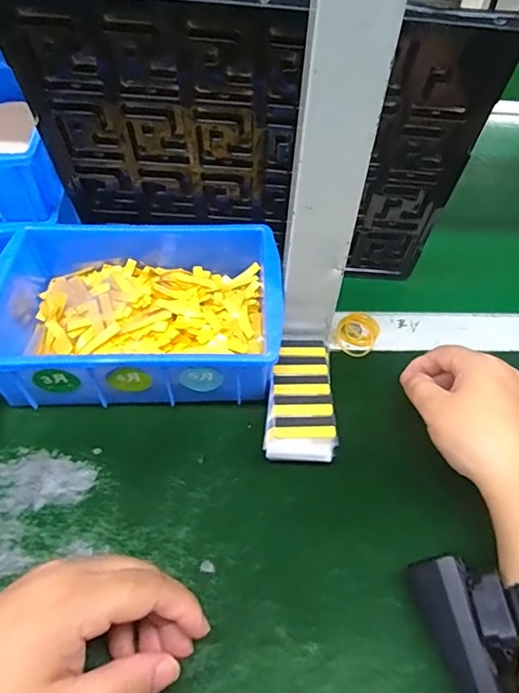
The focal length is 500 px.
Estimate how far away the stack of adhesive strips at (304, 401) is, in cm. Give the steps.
Edges: (303, 340), (299, 462)
Actual span ≈ 8.8 cm
Span in the image = √((303 − 299)² + (462 − 340)²) = 122 px
Depth = focal length × actual span ÷ span in the image = 500 × 8.8 ÷ 122 = 36.1 cm
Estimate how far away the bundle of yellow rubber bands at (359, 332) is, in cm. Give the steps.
Edges: (334, 334), (379, 334)
Actual span ≈ 3.8 cm
Span in the image = 379 − 334 = 45 px
Depth = focal length × actual span ÷ span in the image = 500 × 3.8 ÷ 45 = 42.2 cm
